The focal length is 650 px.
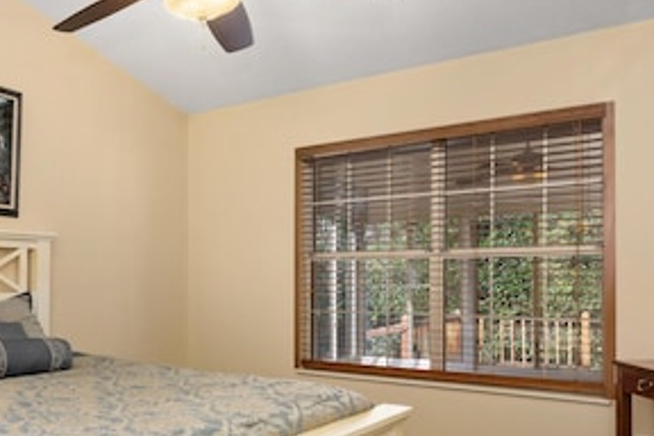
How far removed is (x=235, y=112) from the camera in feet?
15.3

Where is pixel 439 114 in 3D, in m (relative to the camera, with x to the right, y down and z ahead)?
(0.60, -0.57, 3.99)

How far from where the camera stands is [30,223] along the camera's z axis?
3.56m

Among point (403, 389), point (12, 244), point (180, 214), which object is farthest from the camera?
point (180, 214)

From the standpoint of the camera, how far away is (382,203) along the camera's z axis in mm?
4188

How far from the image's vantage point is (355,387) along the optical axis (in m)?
4.12

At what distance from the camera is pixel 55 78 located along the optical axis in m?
3.77

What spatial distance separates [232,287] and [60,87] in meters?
1.76

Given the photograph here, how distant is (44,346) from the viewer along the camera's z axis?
2667mm

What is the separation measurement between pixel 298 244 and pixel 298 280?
24cm

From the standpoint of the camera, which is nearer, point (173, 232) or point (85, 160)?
point (85, 160)

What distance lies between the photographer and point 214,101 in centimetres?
462

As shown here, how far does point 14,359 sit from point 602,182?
9.63ft

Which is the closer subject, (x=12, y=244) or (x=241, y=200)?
(x=12, y=244)

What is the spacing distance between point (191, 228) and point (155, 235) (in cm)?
36

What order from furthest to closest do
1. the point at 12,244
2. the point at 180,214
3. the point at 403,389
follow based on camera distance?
the point at 180,214 → the point at 403,389 → the point at 12,244

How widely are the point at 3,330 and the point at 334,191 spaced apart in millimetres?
2329

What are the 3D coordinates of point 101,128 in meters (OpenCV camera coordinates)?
(-1.45, -0.57, 4.06)

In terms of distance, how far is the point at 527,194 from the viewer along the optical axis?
3.77 m

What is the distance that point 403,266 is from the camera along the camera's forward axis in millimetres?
4096

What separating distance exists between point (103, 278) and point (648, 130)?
3.07 metres

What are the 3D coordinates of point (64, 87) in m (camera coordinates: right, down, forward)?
(-1.59, -0.79, 3.82)
